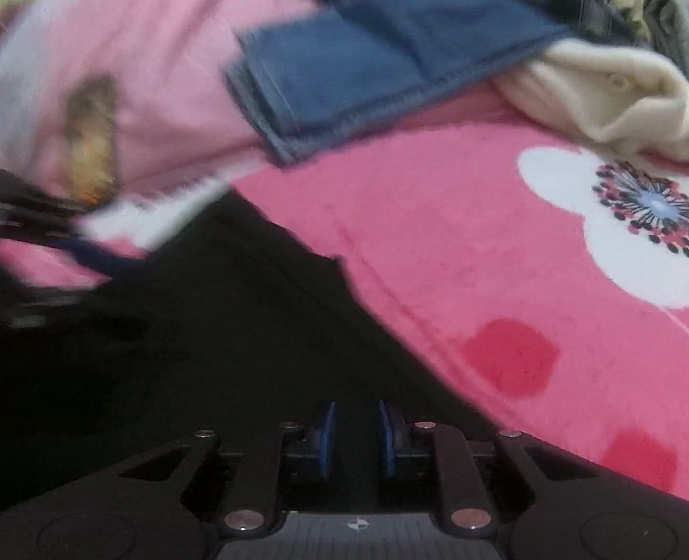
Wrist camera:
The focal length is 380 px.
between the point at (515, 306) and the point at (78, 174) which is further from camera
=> The point at (78, 174) is deeper.
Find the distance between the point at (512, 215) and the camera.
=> I'd estimate 25.6 centimetres.
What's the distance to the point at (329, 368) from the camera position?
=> Looks like 18.6 centimetres.
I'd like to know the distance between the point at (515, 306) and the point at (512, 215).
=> Roughly 8.4 centimetres in a straight line.
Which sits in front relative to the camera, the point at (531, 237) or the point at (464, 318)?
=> It's the point at (464, 318).
